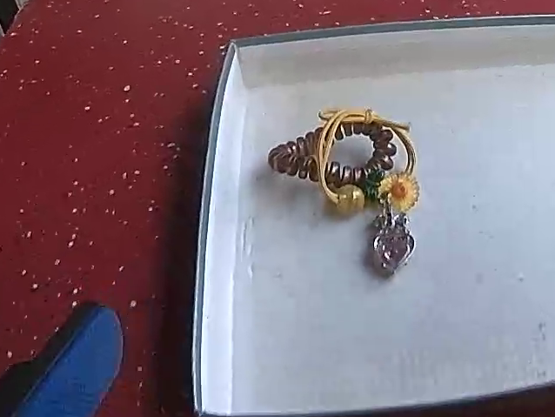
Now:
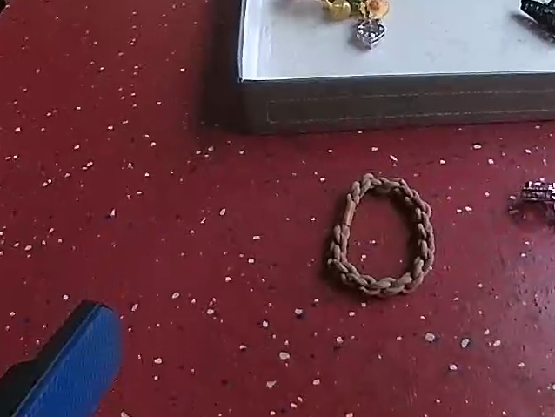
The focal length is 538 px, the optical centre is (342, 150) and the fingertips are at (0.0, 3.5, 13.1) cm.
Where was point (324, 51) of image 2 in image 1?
[327, 278]
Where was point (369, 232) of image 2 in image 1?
out of view
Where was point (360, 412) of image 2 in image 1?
out of view
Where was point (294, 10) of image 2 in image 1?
[284, 192]
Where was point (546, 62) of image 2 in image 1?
out of view
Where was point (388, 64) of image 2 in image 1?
[420, 301]
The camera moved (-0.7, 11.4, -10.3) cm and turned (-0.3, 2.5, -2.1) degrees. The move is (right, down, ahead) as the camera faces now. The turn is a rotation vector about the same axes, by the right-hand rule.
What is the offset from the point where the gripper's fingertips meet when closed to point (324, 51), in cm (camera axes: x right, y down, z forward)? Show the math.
In image 1: (327, 278)
Lens distortion: small
With the camera's turn undone = (327, 278) rotated by (0.3, -2.5, 2.1) degrees = (299, 274)
Disparity in y = 274 - 51 = 223 px
Pixels from centre = 274 - 150 = 124 px
Depth = (focal length * move down - pixels from centre * move ahead) / disparity = (538 * 11.4 - 124 * (-10.3)) / 223 = (6133.2 - (-1277.2)) / 223 = 7410.4 / 223 = 33.2 cm
Right of the camera = (x - centre x) * depth / focal length = (324 - 342) * 33.2 / 538 = -1.1 cm
Down from the camera = (y - centre y) * depth / focal length = (51 - 150) * 33.2 / 538 = -6.1 cm
From the fingertips = (right, down, depth) - fingertips = (-1.1, -6.1, 33.2) - (0.0, 3.5, 13.1) = (-1.1, -9.6, 20.1) cm
Between the fingers? no
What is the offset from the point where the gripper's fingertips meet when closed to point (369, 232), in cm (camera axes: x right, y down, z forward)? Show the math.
In image 1: out of view, so can't triangulate
Depth ≈ 23.7 cm
Right of the camera = (x - centre x) * depth / focal length = (369 - 342) * 23.7 / 538 = 1.2 cm
Down from the camera = (y - centre y) * depth / focal length = (232 - 150) * 23.7 / 538 = 3.6 cm
From the fingertips = (right, down, depth) - fingertips = (1.2, 3.6, 23.7) - (0.0, 3.5, 13.1) = (1.2, 0.1, 10.6) cm
Between the fingers? no
